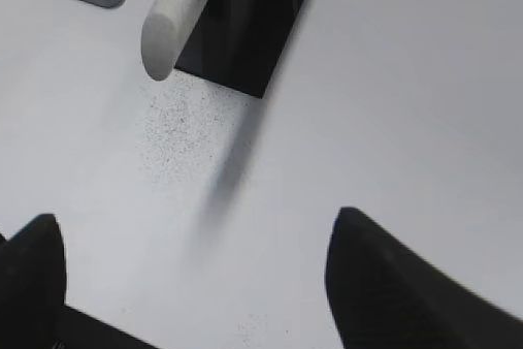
Q1. Compute the up-down displacement of the speckled off-white handle from the gripper's pointing axis in the gripper frame.
A) down 0.04 m
B) up 0.04 m
A1. B

Q2. how far is the speckled off-white handle in front of gripper along the direction its pointing
A) 0.06 m
B) 0.13 m
C) 0.26 m
D) 0.52 m
A2. B

